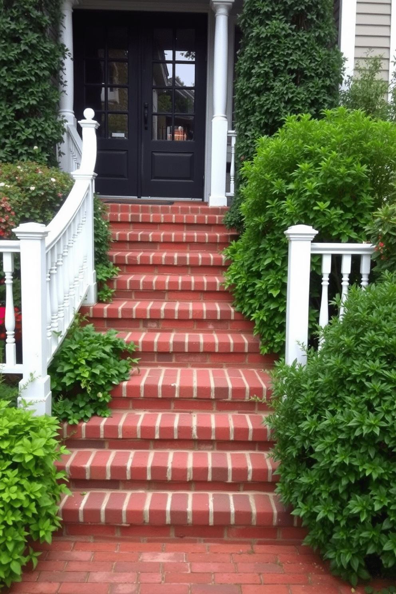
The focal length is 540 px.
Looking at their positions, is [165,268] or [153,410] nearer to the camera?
[153,410]

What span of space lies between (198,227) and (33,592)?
12.1ft

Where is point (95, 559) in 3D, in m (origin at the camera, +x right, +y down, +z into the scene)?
(-0.51, 1.29, 2.67)

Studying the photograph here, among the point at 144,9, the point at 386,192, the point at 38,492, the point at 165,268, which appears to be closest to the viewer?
the point at 38,492

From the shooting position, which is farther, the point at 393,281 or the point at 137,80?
the point at 137,80

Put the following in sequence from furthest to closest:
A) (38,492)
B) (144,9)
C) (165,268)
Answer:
(144,9)
(165,268)
(38,492)

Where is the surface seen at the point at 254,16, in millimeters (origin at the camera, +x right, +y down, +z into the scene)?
(552, -2723, 5250)

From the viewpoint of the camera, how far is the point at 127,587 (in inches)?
96.9

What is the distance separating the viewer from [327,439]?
2432 millimetres

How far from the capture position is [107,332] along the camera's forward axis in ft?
12.3

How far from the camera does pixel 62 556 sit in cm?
269

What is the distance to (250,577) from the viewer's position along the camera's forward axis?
101 inches

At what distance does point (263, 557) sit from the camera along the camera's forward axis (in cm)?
272

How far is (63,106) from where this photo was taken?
20.7 feet

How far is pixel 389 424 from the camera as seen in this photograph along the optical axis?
233 centimetres

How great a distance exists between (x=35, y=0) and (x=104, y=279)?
313 cm

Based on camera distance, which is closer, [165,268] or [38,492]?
[38,492]

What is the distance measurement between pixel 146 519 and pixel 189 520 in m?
0.22

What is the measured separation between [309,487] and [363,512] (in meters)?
0.28

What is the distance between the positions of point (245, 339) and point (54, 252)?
1492mm

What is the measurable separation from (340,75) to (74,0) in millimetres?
3157

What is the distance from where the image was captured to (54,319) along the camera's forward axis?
11.0ft

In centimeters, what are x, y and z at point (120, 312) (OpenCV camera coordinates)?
(-59, 12, 414)
